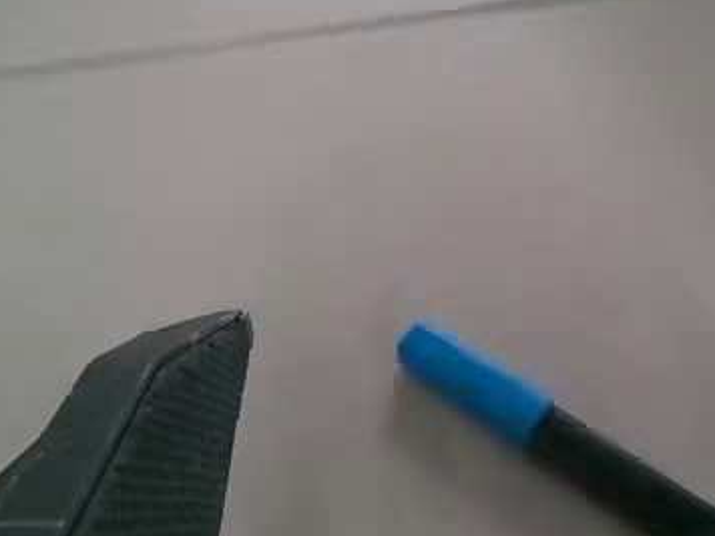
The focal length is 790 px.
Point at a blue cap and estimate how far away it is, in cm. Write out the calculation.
Position in the image: (474, 382)
Edge pixels: (399, 338), (539, 425)
Span in the image = sqrt((539 - 399)^2 + (425 - 338)^2) = 165 px
True span: about 3.5 cm
Depth = focal length * true span / span in the image = 790 * 3.5 / 165 = 16.8 cm
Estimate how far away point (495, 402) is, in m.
0.158
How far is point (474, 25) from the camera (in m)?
0.254
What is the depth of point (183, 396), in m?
0.077
